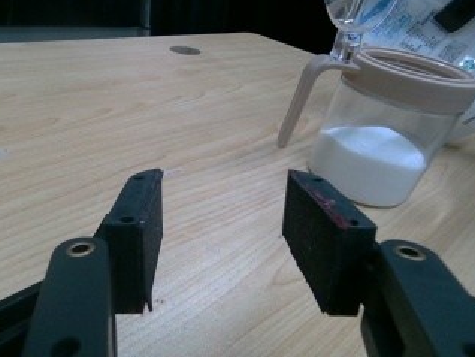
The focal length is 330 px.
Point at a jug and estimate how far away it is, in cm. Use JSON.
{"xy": [405, 93], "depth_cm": 18.6}
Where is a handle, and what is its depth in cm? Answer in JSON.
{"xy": [321, 63], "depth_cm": 20.5}
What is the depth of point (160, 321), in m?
0.144
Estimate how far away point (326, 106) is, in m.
0.391
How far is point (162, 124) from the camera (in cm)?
29.7
